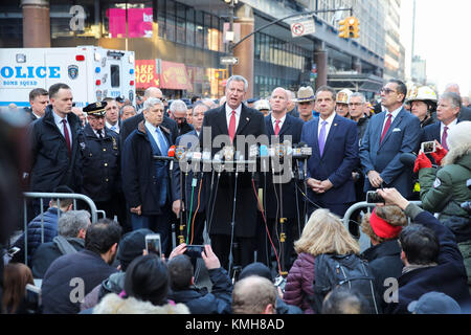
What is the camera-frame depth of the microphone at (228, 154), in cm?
508.6
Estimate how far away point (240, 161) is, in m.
5.10
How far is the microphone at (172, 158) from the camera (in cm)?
584.8
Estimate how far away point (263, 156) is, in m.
5.16
